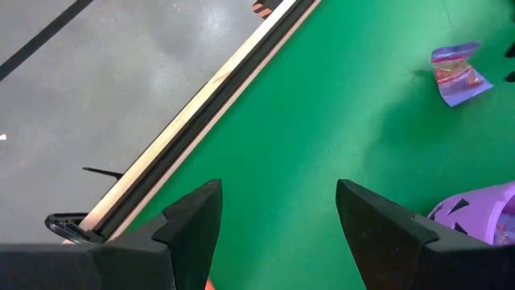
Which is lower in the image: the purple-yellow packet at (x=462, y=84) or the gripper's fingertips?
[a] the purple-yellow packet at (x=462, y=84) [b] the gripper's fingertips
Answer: b
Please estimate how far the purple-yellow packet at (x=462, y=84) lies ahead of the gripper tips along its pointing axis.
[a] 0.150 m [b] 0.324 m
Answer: b
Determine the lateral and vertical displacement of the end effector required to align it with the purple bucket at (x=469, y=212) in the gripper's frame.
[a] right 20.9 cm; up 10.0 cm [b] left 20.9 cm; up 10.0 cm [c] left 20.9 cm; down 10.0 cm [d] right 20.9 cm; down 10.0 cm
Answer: d
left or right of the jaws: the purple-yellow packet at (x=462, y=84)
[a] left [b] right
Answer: b
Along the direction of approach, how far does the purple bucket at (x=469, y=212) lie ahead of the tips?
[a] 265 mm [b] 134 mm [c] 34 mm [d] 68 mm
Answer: b
